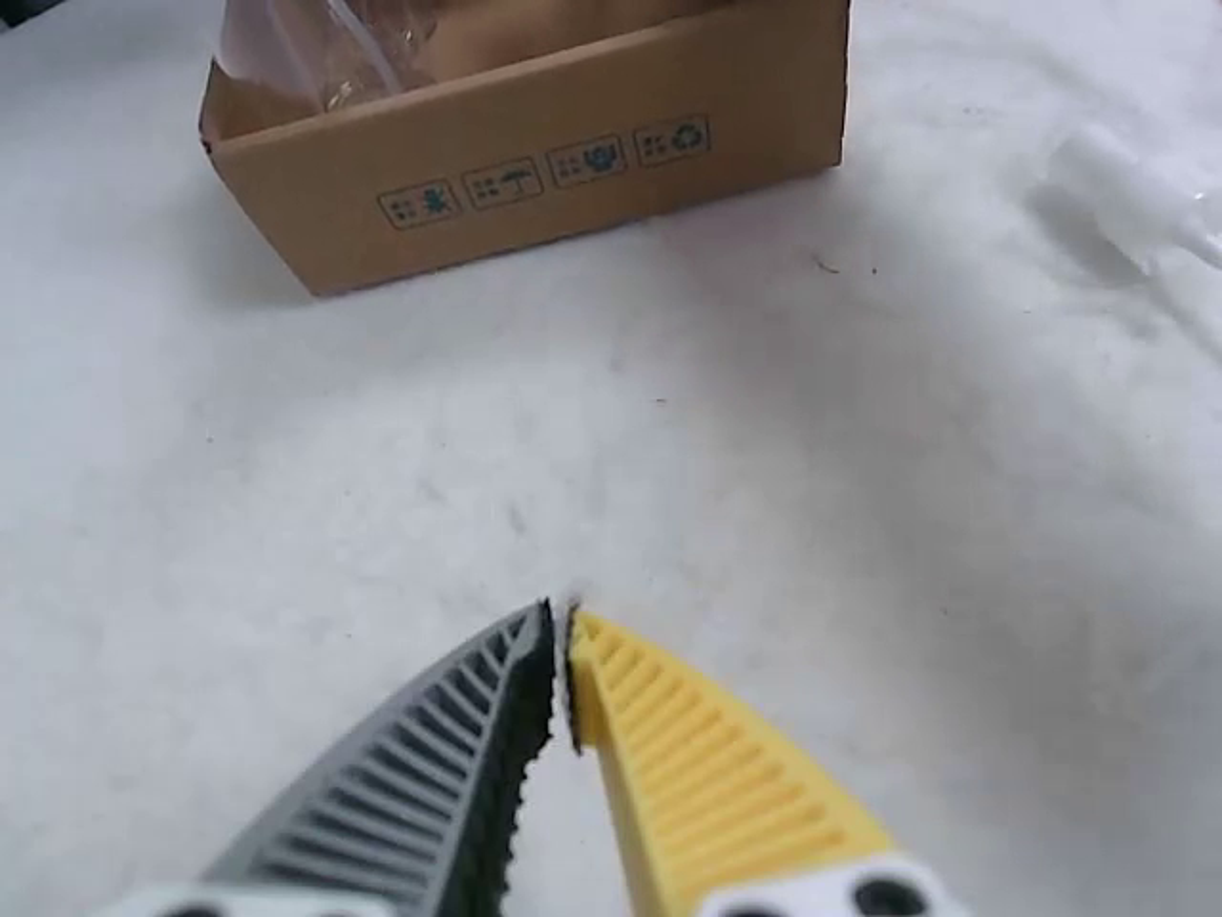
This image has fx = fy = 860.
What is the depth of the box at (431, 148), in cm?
24.1
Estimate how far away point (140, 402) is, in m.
0.28
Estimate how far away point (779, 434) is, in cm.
21.7
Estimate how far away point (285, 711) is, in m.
0.21
